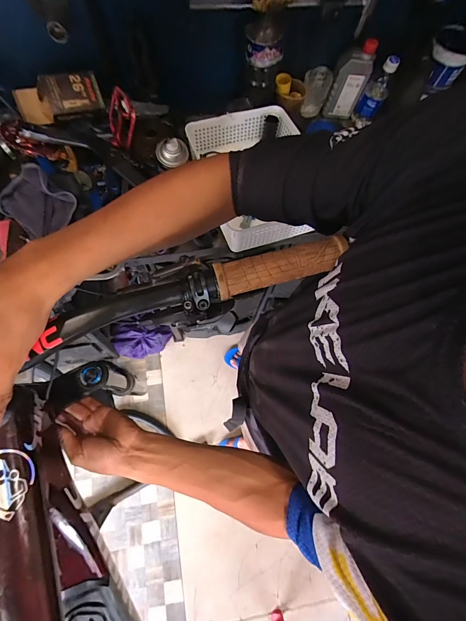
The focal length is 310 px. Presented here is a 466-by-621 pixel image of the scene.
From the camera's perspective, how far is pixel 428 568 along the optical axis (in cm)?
18.8

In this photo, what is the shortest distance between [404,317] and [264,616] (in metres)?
1.497

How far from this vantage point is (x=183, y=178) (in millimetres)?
310

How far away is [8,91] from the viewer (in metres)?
0.637

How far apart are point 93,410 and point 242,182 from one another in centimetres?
38.8

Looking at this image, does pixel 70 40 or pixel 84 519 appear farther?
pixel 70 40

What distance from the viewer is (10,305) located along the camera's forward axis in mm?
242

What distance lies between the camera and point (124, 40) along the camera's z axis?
62.5 centimetres

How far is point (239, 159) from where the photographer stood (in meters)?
0.331

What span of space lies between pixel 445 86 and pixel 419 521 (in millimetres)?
981

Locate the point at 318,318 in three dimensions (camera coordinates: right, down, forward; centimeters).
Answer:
(8.0, 0.7, 29.3)

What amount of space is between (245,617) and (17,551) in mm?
1291

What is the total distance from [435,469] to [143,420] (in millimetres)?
1331

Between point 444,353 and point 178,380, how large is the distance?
1.358 meters

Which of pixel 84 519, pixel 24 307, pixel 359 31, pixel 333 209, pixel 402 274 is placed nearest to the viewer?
pixel 402 274

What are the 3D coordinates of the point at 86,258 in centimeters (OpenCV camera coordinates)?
(-13.3, -4.8, 27.4)

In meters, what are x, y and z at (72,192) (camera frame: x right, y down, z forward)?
(-0.310, -0.227, 0.578)

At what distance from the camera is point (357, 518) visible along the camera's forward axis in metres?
0.232

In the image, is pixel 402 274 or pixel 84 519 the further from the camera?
pixel 84 519

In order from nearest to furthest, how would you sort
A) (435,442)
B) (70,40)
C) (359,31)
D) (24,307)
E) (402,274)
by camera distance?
(435,442), (402,274), (24,307), (70,40), (359,31)

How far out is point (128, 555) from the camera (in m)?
1.228

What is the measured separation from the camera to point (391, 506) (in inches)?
8.13

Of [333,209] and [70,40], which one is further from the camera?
[70,40]
